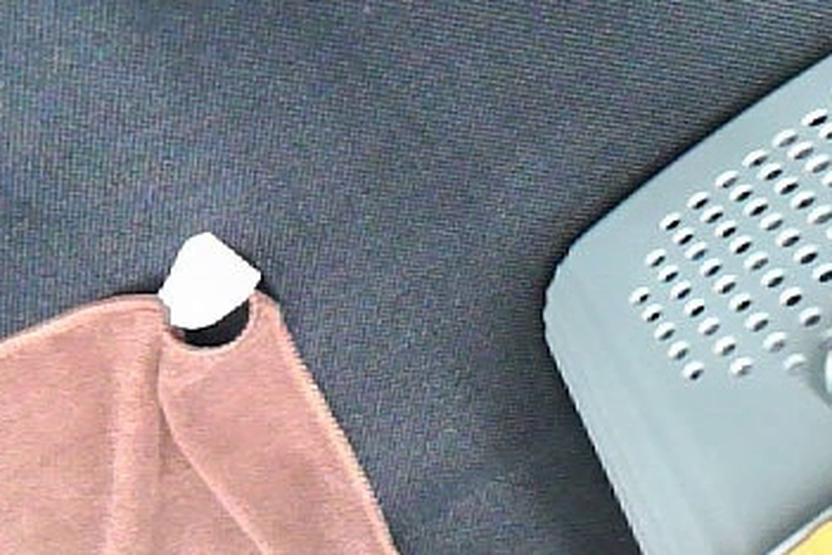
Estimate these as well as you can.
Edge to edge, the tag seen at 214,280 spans 30 mm.
